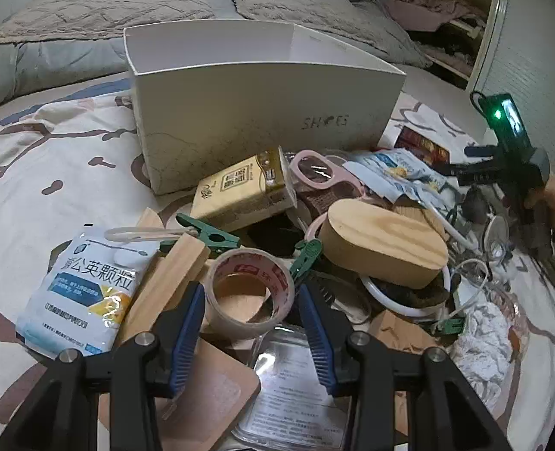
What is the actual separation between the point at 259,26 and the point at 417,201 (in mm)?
388

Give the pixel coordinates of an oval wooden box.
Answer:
(386,245)

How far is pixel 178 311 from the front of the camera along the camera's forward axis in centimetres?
9.0

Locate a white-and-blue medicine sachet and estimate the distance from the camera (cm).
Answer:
(89, 293), 11.4 cm

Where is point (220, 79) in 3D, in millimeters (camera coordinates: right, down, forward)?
(-39, -104, 165)

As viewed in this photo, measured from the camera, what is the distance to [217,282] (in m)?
0.14

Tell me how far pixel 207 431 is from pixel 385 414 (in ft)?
0.27

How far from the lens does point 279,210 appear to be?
176 millimetres

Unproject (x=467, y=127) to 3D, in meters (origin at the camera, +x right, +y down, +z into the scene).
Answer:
(0.551, -0.271, 0.572)

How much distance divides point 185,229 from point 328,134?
18.9 cm

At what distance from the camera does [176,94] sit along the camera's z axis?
0.16m

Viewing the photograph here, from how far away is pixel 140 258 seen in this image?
0.463ft

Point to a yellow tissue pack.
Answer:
[244,194]

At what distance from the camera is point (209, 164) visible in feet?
0.74

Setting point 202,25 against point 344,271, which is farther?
point 202,25

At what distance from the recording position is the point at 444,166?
29.7cm

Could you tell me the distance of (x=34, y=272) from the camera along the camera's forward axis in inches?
5.12

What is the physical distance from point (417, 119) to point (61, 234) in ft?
1.99

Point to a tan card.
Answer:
(209, 396)

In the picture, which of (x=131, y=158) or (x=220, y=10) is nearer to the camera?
(x=131, y=158)

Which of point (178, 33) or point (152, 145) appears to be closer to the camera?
point (152, 145)
